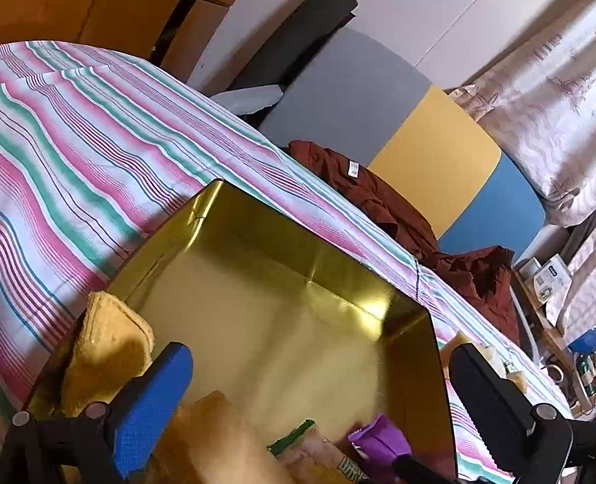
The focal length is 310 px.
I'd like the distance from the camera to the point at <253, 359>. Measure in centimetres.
22.6 centimetres from the camera.
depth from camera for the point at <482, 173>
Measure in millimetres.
The point at <482, 173> sits about 955 millimetres away.
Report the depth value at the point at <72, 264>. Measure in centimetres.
I'd estimate 18.6 centimetres.
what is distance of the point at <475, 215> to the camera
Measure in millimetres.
It's roughly 1002 millimetres from the lens.
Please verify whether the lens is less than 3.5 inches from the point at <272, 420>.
No.
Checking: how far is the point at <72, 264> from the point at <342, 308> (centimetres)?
26.7 centimetres
